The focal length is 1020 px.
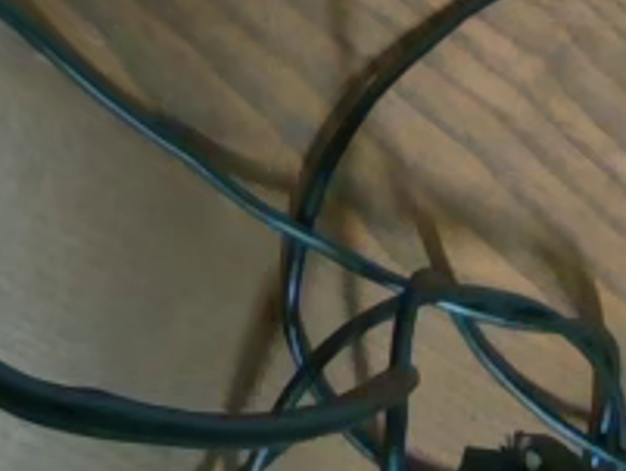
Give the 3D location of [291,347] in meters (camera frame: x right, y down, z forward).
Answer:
(-0.007, 0.030, 0.281)

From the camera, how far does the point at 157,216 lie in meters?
0.259

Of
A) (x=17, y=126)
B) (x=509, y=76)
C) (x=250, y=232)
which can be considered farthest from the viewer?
(x=509, y=76)

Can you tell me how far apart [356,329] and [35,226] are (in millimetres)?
93

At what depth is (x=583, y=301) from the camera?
12.50 inches

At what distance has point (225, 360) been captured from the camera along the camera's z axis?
275 millimetres

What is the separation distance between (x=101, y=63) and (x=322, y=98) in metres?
0.060

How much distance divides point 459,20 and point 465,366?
0.100 m

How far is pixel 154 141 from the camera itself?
0.831 feet

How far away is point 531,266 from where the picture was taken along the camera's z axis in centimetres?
30.7

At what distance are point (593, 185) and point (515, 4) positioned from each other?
0.060 meters

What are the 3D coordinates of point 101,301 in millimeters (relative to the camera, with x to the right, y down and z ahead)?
(-55, 17, 258)

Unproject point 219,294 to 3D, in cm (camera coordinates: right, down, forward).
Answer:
(-2.5, 1.5, 27.0)

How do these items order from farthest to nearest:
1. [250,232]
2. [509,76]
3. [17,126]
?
[509,76] → [250,232] → [17,126]

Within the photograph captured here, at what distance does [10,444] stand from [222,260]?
0.072m

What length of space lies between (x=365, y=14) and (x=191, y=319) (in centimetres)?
9.3

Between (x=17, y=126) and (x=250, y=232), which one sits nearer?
(x=17, y=126)

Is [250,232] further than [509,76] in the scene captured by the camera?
No

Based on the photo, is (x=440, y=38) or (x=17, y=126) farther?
(x=440, y=38)

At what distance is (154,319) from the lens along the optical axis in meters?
0.265

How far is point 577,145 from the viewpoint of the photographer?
0.305 metres

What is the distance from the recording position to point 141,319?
0.263 meters

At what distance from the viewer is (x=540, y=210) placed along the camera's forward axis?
304 mm
